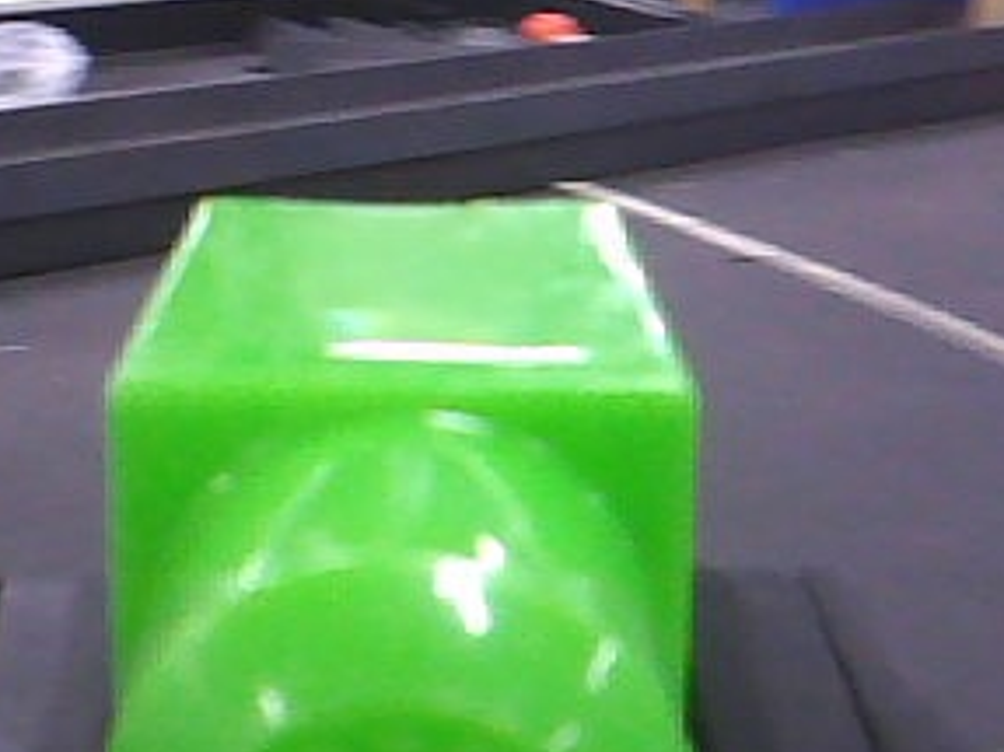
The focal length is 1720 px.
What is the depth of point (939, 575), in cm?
79.9
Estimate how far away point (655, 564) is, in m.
0.097
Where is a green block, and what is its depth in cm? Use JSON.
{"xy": [404, 379], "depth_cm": 9.7}
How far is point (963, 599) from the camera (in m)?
0.779
